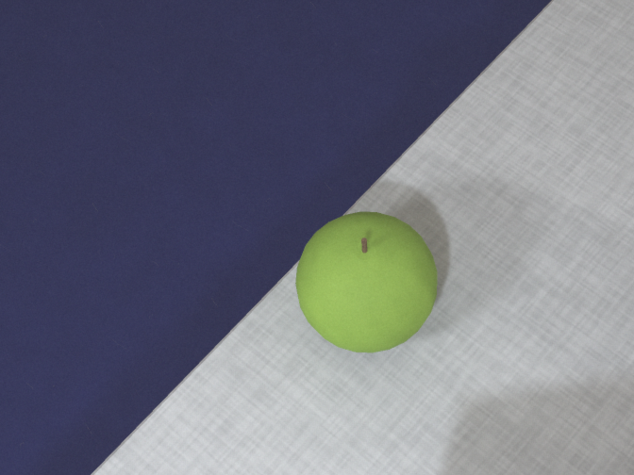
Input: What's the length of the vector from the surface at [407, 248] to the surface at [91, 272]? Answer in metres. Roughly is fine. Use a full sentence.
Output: The direct distance between the surface at [407, 248] and the surface at [91, 272] works out to 0.9 m.
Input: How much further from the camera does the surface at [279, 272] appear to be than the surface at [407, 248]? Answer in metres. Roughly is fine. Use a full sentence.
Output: The extra depth of the surface at [279, 272] over the surface at [407, 248] is 0.8 m.
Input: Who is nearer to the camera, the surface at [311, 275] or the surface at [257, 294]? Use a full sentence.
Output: Of the two, the surface at [311, 275] and the surface at [257, 294], the one nearest the camera is the surface at [311, 275].
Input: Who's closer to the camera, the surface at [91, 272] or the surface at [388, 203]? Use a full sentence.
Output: Comparing the surface at [91, 272] and the surface at [388, 203], the smaller distance from the camera belongs to the surface at [388, 203].
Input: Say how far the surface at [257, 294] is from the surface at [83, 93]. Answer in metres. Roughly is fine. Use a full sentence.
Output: The surface at [257, 294] and the surface at [83, 93] sit about 0.4 m from each other.
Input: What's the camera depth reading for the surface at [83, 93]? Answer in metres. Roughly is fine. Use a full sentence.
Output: The range from the camera to the surface at [83, 93] is 1.5 m.
